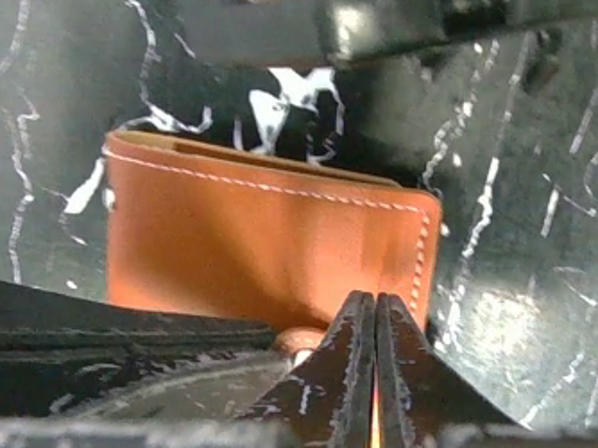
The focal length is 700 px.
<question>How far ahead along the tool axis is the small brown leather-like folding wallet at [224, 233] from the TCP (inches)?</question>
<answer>About 0.8 inches along the axis.</answer>
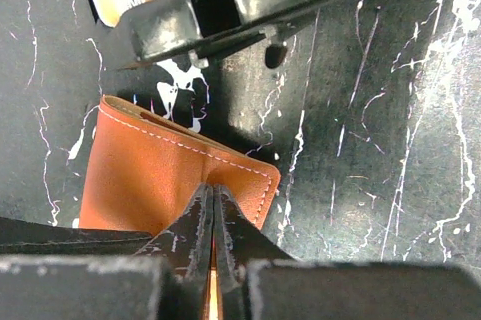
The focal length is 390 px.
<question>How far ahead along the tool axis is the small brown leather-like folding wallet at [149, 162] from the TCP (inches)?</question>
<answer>About 0.5 inches along the axis.</answer>
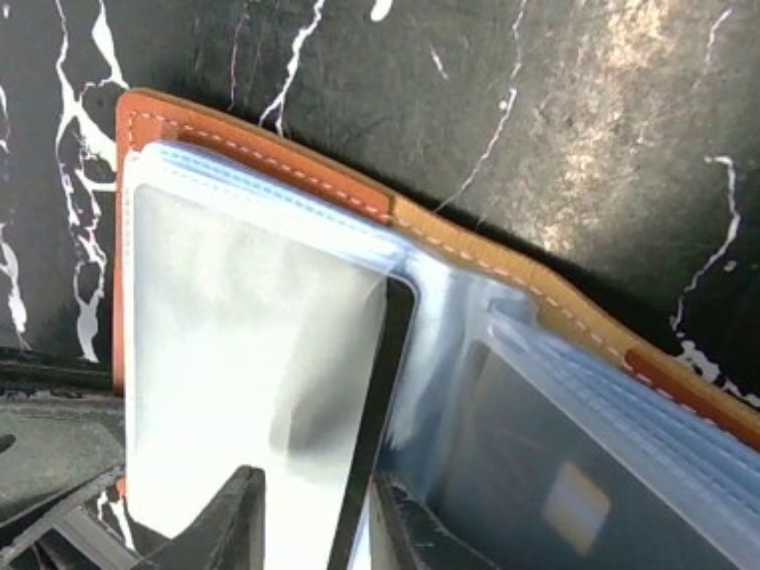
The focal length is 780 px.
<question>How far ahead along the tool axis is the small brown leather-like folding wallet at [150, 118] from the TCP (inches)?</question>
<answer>About 1.8 inches along the axis.</answer>
